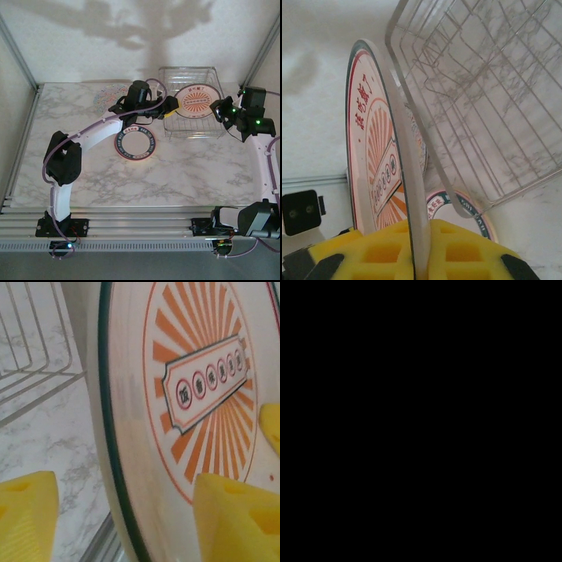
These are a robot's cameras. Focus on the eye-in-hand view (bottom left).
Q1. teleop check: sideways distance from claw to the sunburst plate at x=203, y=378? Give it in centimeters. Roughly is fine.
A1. It comes to 3 centimeters to the right.

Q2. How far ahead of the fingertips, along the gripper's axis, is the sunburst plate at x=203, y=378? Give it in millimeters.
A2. About 51 millimeters, forward only.

